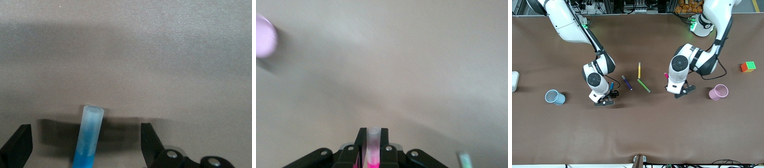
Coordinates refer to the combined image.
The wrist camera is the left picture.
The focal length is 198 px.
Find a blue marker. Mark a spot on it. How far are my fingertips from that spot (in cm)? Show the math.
Where the fingertips would meet: at (86, 127), depth ≈ 16.4 cm
Blue marker: at (87, 141), depth ≈ 14.9 cm
Ahead = object depth − fingertip depth = 14.9 − 16.4 = -1.5 cm
Right of the fingertips ≈ 0.2 cm
Down from the fingertips ≈ 0.5 cm
Total distance = √(ahead² + right² + down²) = √((-1.5)² + 0.2² + 0.5²) = 1.6 cm
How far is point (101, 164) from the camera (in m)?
0.161
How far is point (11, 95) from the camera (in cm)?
15.5
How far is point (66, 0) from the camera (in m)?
0.144
